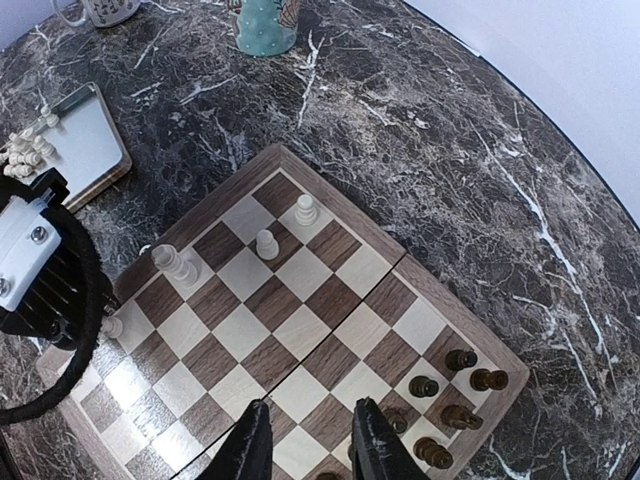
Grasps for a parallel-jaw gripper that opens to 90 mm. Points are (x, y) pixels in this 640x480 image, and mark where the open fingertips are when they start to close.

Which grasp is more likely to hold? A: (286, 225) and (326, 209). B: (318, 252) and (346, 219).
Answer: A

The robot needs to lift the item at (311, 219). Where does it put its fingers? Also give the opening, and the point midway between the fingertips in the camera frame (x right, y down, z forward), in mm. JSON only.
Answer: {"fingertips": [[290, 231], [318, 199]], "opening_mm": 33, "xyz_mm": [-4, -19, 253]}

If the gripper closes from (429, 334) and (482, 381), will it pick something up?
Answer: No

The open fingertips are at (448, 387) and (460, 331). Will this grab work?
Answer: Yes

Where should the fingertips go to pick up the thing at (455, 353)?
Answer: [[427, 372], [485, 346]]

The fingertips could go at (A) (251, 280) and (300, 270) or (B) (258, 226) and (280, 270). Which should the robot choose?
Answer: B

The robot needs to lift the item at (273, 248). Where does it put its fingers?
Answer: [[245, 256], [292, 242]]

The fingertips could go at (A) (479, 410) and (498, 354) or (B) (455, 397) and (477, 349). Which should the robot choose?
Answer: A

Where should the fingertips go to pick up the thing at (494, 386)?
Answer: [[482, 404], [486, 356]]

